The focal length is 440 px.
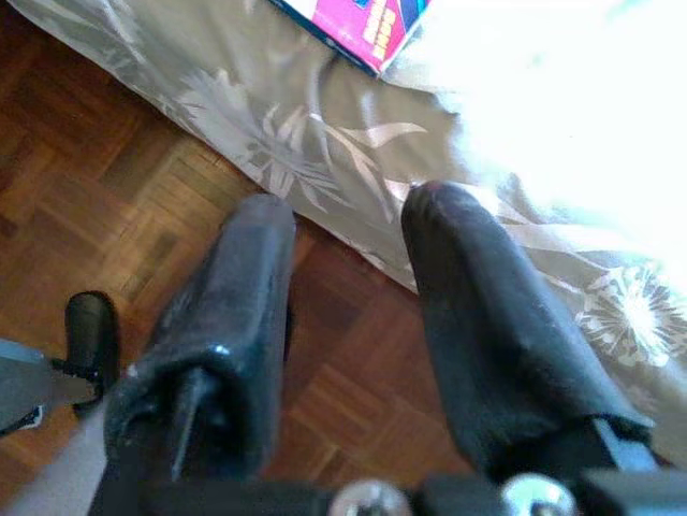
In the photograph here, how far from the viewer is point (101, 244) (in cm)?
67.2

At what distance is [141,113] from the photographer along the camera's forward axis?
2.224ft

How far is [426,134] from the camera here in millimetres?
324

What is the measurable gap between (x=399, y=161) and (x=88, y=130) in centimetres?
56.1

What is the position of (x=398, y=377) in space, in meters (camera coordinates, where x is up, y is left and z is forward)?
(-0.211, -0.097, 0.738)

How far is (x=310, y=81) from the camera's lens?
32.5 cm

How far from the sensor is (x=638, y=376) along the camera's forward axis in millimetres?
421

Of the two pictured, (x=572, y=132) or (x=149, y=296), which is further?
(x=149, y=296)

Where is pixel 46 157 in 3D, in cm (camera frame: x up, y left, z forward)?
(14.9, 45.5, 66.5)

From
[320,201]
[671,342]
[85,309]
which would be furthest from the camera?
[85,309]

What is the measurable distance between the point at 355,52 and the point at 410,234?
24.1cm

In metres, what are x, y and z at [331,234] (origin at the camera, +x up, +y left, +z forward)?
(0.032, 0.018, 0.710)

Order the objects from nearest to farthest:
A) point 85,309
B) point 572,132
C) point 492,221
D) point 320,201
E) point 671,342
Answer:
1. point 492,221
2. point 572,132
3. point 671,342
4. point 320,201
5. point 85,309

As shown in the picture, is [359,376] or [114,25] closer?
[114,25]

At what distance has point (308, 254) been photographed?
27.90 inches

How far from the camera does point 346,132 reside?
0.35 m

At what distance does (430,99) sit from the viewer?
31.2 centimetres

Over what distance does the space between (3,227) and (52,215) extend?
0.07 metres

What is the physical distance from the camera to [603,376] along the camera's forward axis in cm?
6.6

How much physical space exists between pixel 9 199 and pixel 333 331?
0.54 metres

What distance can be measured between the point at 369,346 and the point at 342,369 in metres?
0.06

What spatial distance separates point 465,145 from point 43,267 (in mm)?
656

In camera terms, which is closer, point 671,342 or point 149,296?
point 671,342
